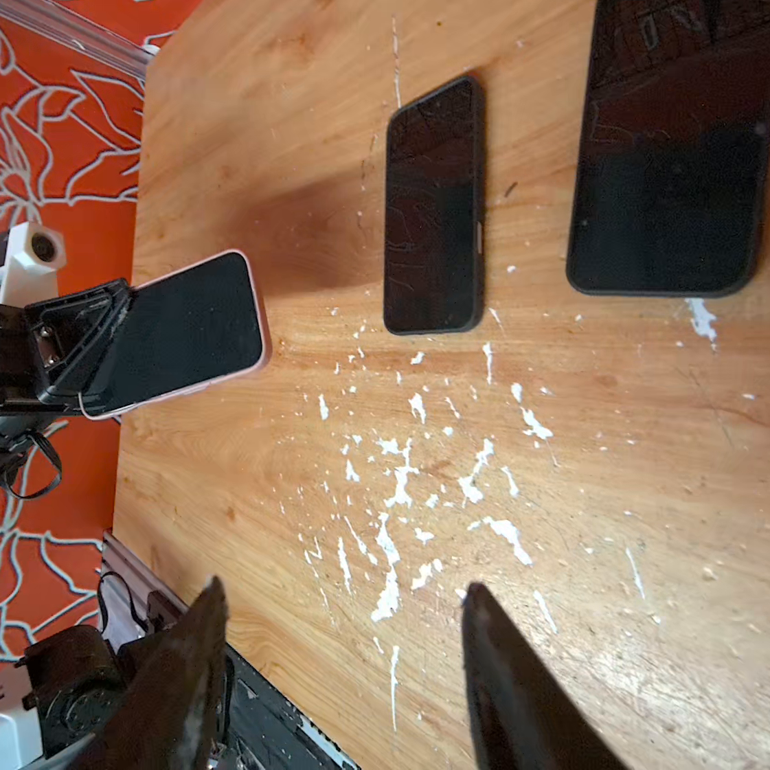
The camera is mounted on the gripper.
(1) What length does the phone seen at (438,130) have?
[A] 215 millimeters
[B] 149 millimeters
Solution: B
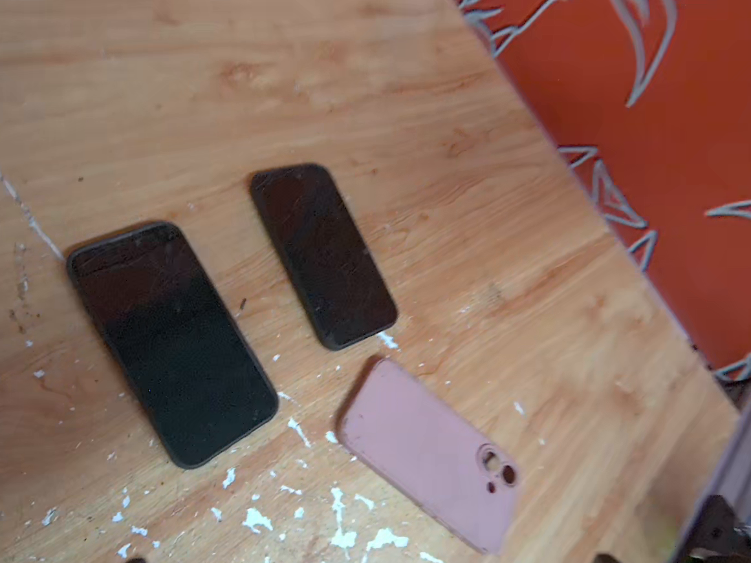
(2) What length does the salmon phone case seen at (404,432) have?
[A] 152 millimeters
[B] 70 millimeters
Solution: A
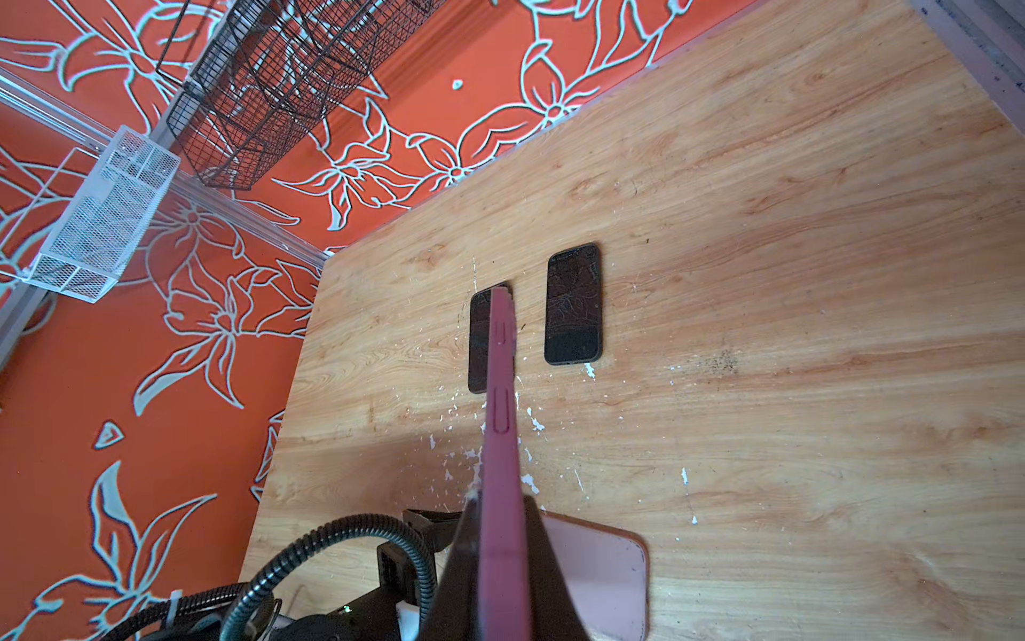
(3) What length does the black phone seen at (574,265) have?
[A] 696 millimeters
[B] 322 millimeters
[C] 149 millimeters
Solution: C
